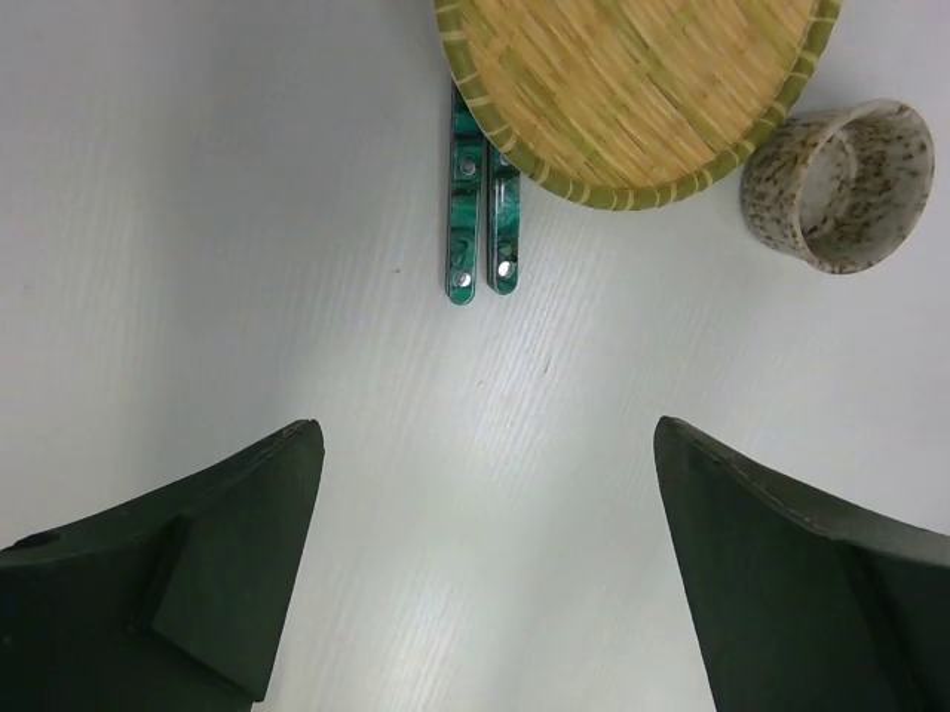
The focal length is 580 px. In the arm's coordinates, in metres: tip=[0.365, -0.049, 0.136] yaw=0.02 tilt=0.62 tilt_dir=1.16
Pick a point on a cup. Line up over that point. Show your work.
Cup: pixel (836, 189)
Going straight down, the gripper lands at: (414, 322)
Offset right in the picture ≈ 0.210 m
Offset up in the picture ≈ 0.054 m
Picture right, in the arm's axes = (cos(yaw), sin(yaw)) = (cos(0.02), sin(0.02)) = (1.000, 0.020)
Picture up, in the arm's axes = (-sin(yaw), cos(yaw)) = (-0.020, 1.000)
Move = offset right * picture right + offset up * picture up = 0.210 * (1.000, 0.020) + 0.054 * (-0.020, 1.000) = (0.209, 0.058) m
New position = tip + move = (0.365, -0.049) + (0.209, 0.058) = (0.574, 0.009) m
Length of the move = sqrt(0.209^2 + 0.058^2) = 0.217 m
Already lined up (within 0.02 m)? 0.217 >= 0.02, so no
